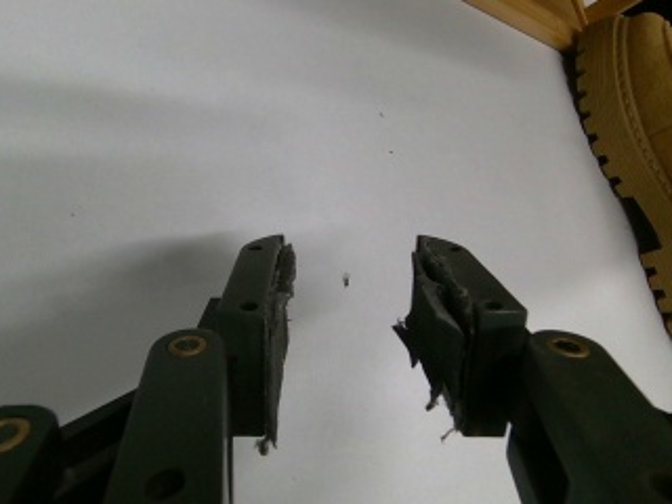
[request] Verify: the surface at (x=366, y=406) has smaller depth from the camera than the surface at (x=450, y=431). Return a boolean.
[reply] true
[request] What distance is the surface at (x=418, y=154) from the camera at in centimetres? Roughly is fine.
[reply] 20 centimeters
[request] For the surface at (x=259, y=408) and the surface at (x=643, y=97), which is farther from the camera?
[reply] the surface at (x=643, y=97)
